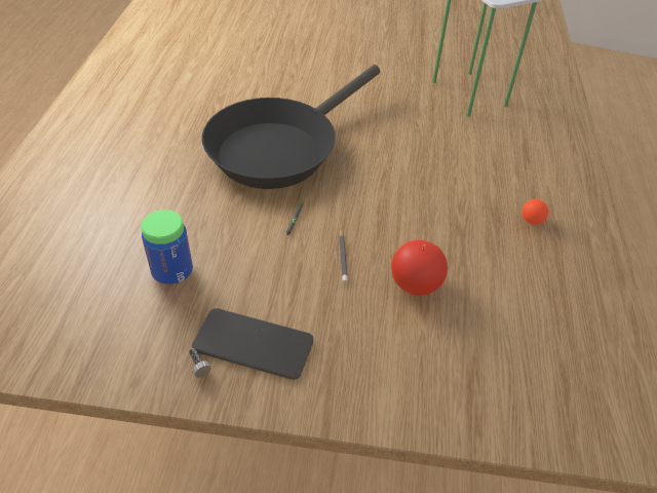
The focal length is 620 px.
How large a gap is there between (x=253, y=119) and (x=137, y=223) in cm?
32.6

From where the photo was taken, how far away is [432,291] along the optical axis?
91.1 cm

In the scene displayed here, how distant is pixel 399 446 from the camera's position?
0.77 m

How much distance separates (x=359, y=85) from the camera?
1227mm

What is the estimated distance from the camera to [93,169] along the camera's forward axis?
43.75 inches

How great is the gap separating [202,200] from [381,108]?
0.43 metres

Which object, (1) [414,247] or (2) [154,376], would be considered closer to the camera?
(2) [154,376]

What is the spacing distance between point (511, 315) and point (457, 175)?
32.0 centimetres

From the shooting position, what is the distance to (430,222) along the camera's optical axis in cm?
105.0

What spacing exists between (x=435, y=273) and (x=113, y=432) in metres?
1.24

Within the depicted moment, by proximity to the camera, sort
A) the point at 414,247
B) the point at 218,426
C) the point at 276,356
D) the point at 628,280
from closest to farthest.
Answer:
1. the point at 218,426
2. the point at 276,356
3. the point at 414,247
4. the point at 628,280

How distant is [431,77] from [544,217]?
48.0 cm

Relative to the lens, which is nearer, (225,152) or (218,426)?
(218,426)

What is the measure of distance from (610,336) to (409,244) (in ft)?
1.04

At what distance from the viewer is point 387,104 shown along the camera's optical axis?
1286mm

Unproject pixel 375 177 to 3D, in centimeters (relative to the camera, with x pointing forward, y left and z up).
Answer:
(112.5, -8.4, 12.5)

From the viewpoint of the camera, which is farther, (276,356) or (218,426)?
(276,356)

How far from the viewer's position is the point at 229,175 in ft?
3.56

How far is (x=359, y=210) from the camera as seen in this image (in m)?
1.06

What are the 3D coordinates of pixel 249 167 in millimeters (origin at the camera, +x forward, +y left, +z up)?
(1124, 141, 141)

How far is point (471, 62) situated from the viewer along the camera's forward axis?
1354 millimetres

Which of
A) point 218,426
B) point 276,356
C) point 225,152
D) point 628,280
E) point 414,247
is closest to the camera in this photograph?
point 218,426

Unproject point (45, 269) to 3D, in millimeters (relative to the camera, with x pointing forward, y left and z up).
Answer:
(949, 430, -35)
